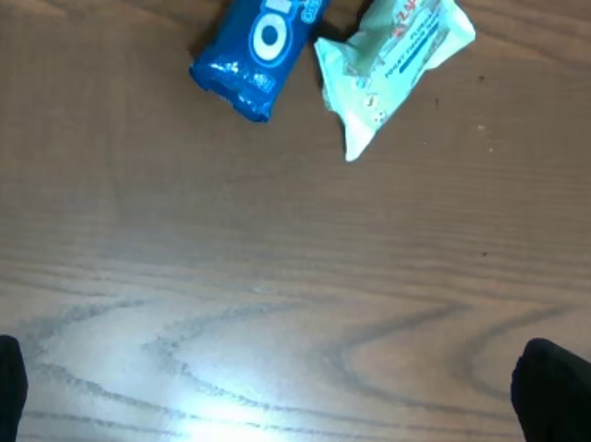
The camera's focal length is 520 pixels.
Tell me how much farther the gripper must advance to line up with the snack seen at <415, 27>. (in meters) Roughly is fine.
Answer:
0.25 meters.
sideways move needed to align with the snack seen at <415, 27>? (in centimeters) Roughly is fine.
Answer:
Right: 9 centimeters.
